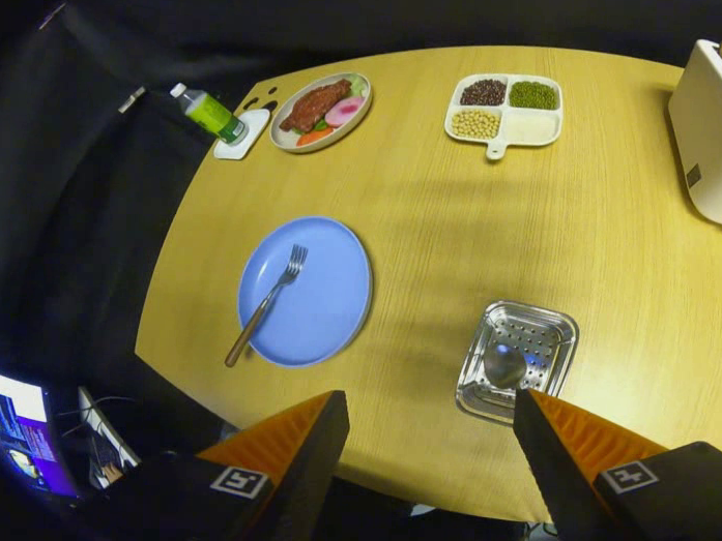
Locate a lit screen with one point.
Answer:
[16, 422]

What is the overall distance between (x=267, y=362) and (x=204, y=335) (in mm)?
154

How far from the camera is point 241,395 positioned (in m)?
0.449

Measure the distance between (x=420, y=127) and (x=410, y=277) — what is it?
10.30 inches

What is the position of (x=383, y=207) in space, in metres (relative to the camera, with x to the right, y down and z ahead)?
(0.027, -0.092, 0.426)

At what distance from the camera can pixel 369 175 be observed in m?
0.458

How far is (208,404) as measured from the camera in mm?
480

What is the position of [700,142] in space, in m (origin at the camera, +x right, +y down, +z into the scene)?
(0.330, -0.156, 0.185)

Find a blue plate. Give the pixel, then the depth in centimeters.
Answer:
(312,297), 42.7 centimeters

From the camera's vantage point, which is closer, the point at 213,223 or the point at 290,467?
the point at 290,467

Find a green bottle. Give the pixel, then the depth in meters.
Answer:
(210, 114), 0.562 meters

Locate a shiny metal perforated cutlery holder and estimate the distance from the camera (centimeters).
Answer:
(519, 358), 26.4 centimeters

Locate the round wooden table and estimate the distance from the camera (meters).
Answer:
[641,318], 0.244 meters

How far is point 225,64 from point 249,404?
0.935m

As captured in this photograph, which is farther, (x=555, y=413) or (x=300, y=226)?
(x=300, y=226)

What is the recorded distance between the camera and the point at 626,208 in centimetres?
28.2

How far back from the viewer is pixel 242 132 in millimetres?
638

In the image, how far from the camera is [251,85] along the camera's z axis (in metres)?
0.811

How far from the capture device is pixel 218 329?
504 mm

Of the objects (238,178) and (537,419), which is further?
(238,178)

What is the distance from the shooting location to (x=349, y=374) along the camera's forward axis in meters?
0.378

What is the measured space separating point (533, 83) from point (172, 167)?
1071mm

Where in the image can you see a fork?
(268, 302)
